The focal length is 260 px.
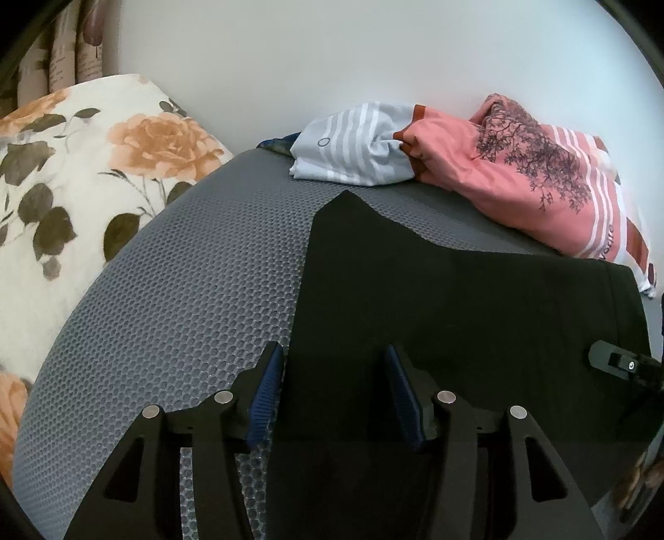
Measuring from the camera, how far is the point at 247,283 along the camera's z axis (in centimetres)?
17.0

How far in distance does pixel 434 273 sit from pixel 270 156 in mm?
279

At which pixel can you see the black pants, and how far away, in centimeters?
(436, 291), 16.9 centimeters

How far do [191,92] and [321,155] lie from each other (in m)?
0.346

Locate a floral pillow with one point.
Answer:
(83, 187)

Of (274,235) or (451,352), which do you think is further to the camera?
(274,235)

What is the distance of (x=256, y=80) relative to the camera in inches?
12.92

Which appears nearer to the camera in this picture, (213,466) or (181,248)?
(213,466)

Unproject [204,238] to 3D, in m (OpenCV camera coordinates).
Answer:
(-0.110, -0.037, 0.198)

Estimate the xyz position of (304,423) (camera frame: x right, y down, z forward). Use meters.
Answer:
(-0.013, 0.064, 0.103)

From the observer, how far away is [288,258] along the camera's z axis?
7.54 inches

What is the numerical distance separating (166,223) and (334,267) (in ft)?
0.577

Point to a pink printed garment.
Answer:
(539, 183)

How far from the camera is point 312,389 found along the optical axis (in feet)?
0.370

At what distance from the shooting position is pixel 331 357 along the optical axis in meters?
0.124

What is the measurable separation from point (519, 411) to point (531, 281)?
0.590ft

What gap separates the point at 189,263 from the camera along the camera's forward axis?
177mm

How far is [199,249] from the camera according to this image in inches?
7.43

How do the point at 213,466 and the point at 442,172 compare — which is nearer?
the point at 213,466

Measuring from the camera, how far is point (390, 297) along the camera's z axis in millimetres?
154
